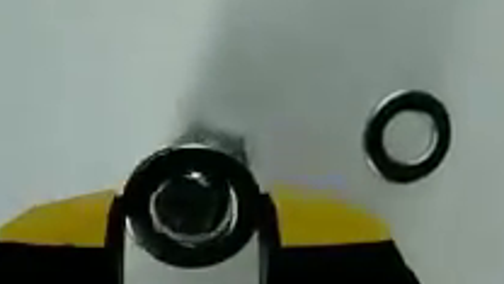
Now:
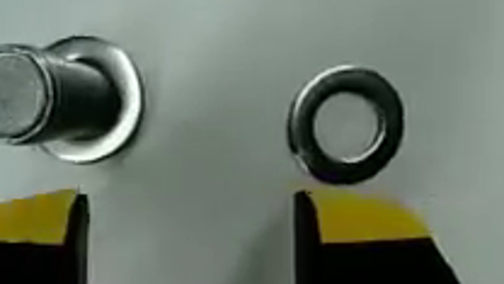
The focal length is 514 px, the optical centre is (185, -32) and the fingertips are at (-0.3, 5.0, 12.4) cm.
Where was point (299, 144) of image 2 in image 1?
[369, 150]
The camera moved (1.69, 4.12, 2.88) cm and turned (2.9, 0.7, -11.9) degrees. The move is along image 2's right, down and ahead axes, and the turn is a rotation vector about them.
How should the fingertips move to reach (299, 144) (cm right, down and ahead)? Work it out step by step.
Match in image 1: (369, 150)
Lens distortion: too large to triangulate
Depth by eye ≈ 14.7 cm
Right of the camera ≈ 3.5 cm
Down from the camera ≈ 5.3 cm
From the fingertips = (right, down, depth) - fingertips = (3.5, 5.3, 14.7) - (-0.3, 5.0, 12.4) = (3.8, 0.3, 2.3) cm
Between the fingers? no
